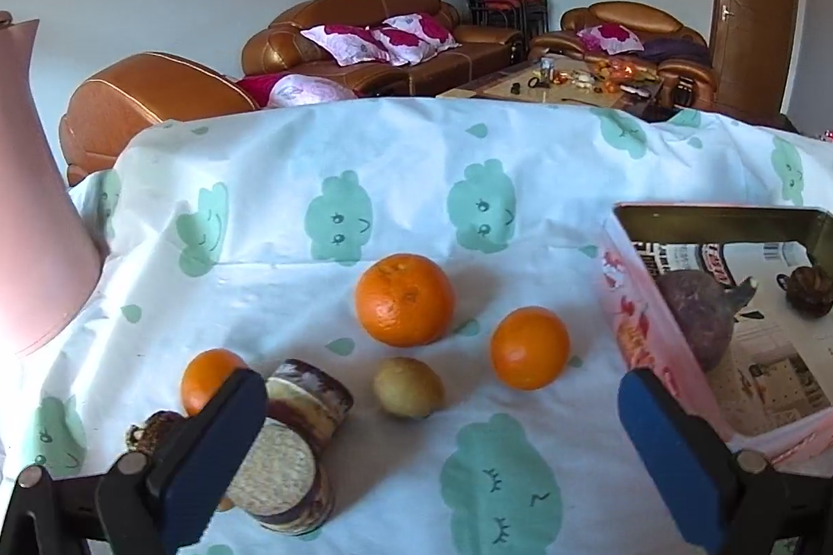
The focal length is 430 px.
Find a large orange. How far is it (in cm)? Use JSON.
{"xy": [404, 301], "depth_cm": 18.5}
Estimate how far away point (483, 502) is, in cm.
13.6
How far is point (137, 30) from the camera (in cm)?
157.4
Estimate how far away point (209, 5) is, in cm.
189.2
